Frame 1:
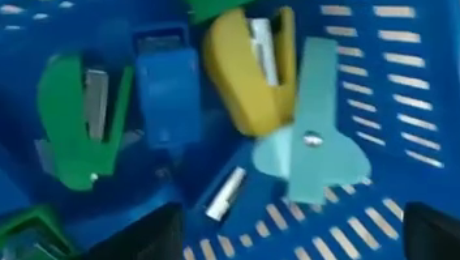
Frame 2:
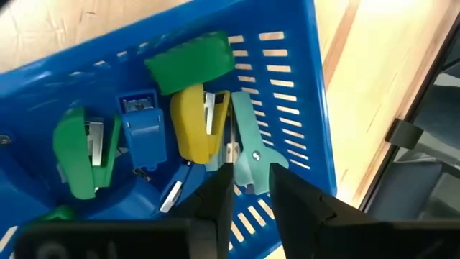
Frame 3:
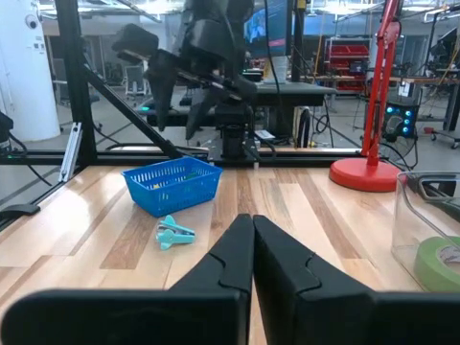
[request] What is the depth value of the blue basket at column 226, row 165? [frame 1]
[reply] 5.8in
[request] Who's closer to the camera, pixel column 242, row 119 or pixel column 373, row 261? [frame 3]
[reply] Pixel column 373, row 261
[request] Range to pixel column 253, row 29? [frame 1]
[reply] 4.8in
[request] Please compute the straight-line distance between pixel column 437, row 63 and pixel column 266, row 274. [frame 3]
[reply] 177.8in
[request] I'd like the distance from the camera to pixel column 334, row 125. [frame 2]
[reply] 7.6in
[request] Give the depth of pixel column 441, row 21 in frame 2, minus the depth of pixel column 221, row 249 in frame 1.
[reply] 2.4in
